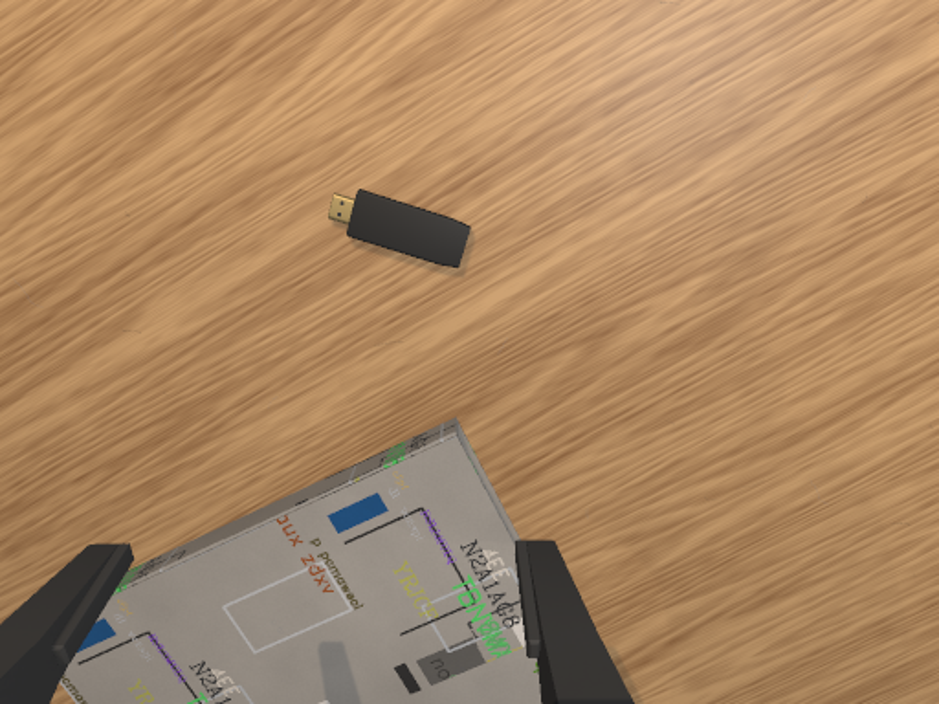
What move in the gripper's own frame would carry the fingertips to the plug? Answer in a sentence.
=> You'd move 0.01 meters to the right, 0.04 meters up and 0.10 meters forward.
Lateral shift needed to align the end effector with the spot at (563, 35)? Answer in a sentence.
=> That's 0.06 meters to the right.
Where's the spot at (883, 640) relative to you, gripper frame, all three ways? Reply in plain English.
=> 0.19 meters to the right, 0.12 meters down and 0.07 meters forward in the gripper frame.
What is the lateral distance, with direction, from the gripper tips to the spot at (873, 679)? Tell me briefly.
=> Close to 0.19 meters to the right.
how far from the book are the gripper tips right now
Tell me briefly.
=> 0.11 meters away.
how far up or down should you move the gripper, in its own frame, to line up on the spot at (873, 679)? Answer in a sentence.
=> It's 0.14 meters down.
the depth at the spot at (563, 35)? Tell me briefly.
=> 0.19 meters or so.
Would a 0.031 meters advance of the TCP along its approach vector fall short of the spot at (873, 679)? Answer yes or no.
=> Yes
